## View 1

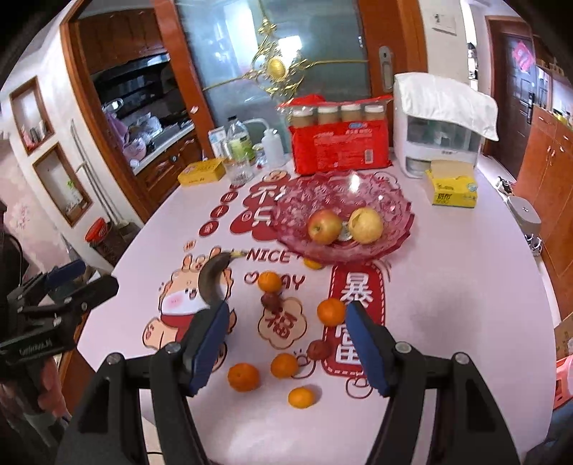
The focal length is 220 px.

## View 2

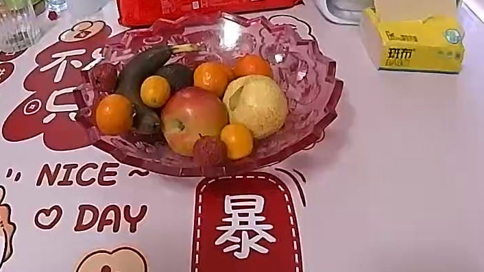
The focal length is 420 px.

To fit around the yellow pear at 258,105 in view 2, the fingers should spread 0.07 metres.
